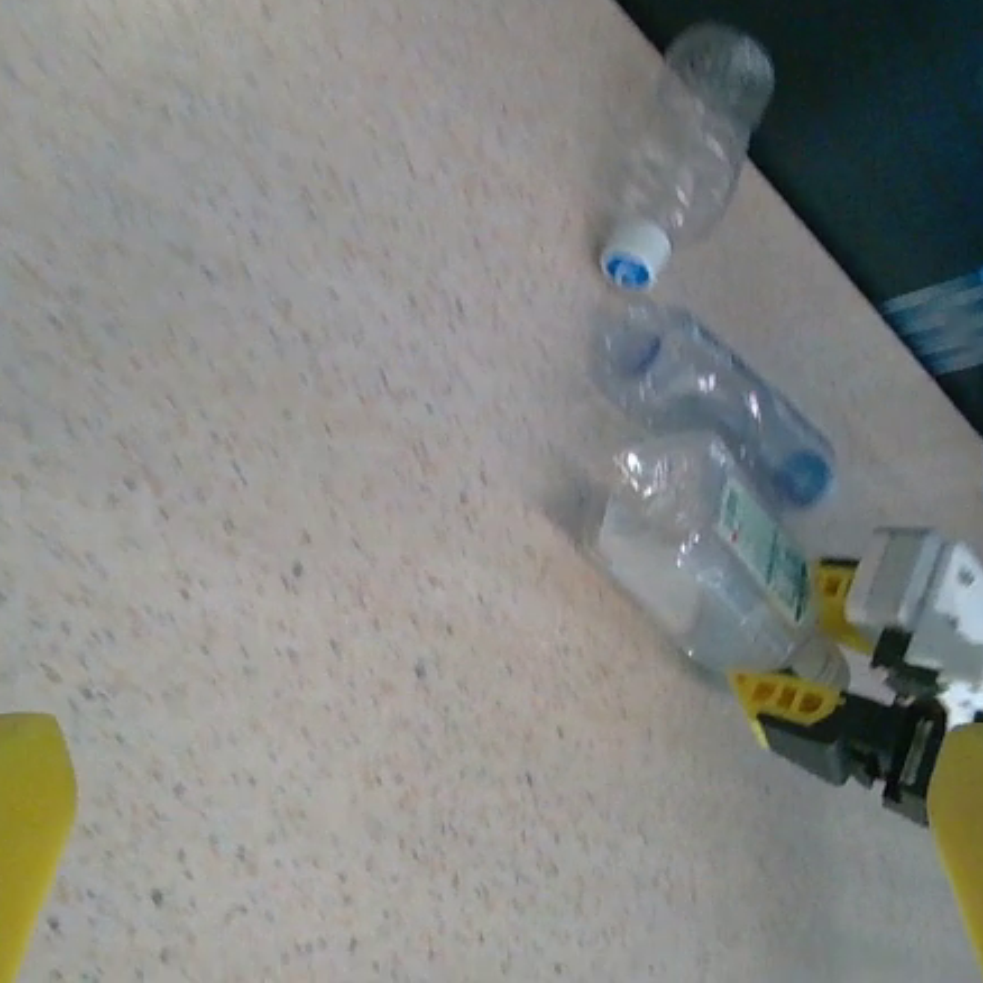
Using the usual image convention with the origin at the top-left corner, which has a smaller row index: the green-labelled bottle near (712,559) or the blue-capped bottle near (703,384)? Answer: The blue-capped bottle
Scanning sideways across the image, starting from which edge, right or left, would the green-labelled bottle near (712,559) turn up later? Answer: Left
